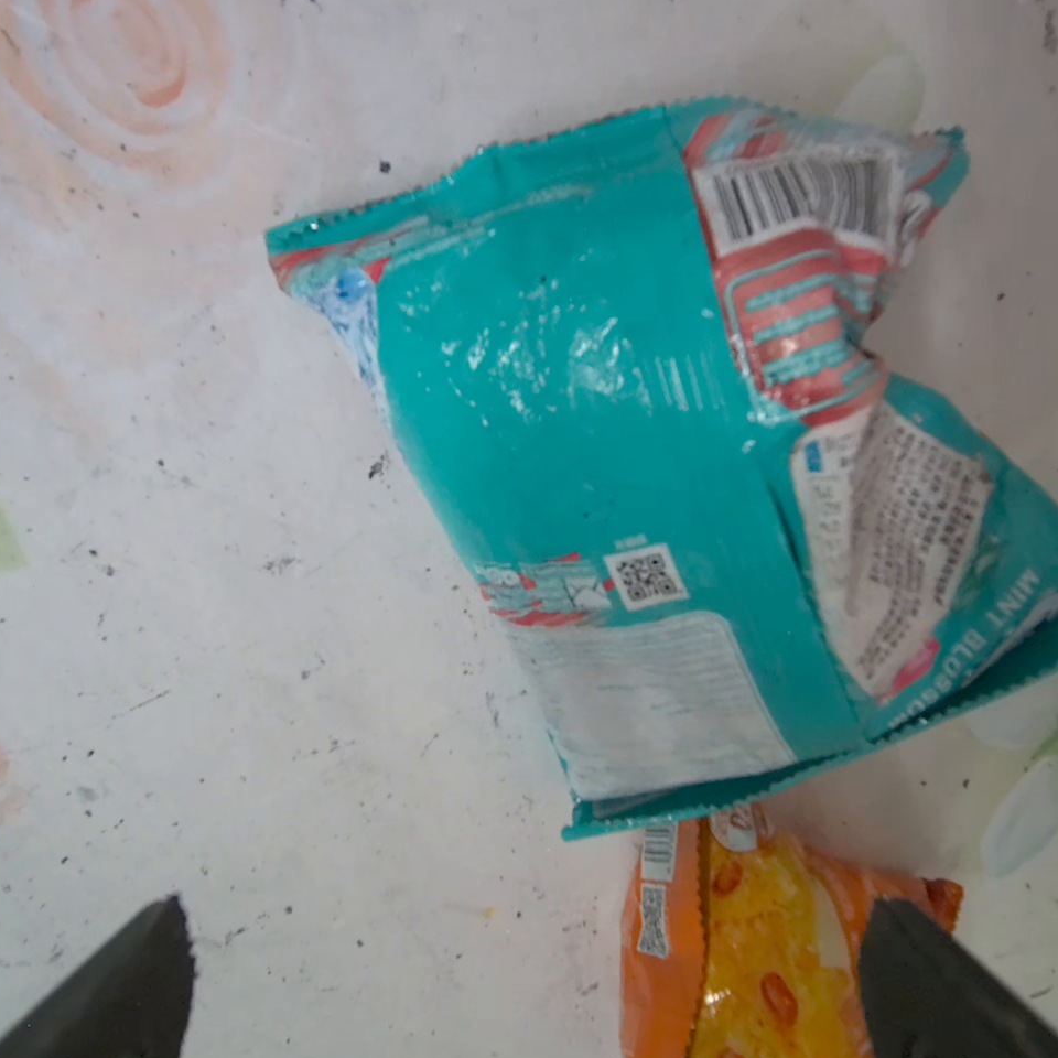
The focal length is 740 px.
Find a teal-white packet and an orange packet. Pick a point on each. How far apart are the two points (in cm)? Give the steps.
Teal-white packet: pixel (690, 464), depth ≈ 11.9 cm
Orange packet: pixel (752, 986), depth ≈ 16.7 cm
Gap in the image plane ≈ 10.9 cm
Depth gap = 16.7 - 11.9 = 4.8 cm
Straight-line distance = √(gap in the image plane² + depth gap²) = √(10.9² + 4.8²) = 11.9 cm
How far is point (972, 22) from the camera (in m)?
0.165
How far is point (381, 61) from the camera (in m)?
0.143
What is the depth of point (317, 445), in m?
0.163
